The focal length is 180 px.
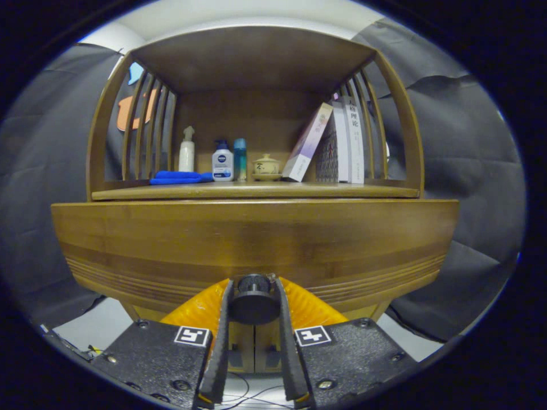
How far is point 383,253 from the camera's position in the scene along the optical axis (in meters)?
0.161

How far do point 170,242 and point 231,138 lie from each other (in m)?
0.491

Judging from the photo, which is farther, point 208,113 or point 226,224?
point 208,113

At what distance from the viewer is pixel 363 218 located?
0.150 metres

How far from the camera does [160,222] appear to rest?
0.126m

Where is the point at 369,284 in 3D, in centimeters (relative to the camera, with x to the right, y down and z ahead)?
(10.9, 9.9, 16.5)

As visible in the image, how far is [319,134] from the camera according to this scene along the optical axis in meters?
0.389

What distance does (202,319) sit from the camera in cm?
7.8

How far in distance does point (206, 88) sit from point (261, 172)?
398 mm

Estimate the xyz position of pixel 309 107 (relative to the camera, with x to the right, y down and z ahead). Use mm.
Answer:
(132, -383, 536)

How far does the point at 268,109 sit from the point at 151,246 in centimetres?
57.4

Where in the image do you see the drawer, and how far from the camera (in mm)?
(252, 245), 142 mm

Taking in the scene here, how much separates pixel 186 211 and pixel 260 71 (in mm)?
518

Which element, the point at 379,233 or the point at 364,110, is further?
the point at 364,110

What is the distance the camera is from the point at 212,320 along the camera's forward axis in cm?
7.8

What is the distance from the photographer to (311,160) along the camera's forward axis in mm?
576

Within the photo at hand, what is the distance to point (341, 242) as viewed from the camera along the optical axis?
0.498 ft

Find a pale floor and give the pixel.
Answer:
(86,330)

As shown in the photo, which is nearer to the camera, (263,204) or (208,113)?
(263,204)
